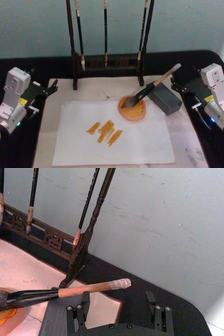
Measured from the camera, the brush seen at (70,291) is 21.8cm away.
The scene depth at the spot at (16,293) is 21.0cm.
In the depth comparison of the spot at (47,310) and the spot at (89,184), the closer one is the spot at (47,310).
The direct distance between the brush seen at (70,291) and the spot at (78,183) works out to 34.2cm.
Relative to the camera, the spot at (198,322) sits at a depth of 37.5cm.
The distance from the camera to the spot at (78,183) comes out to 42.0cm.
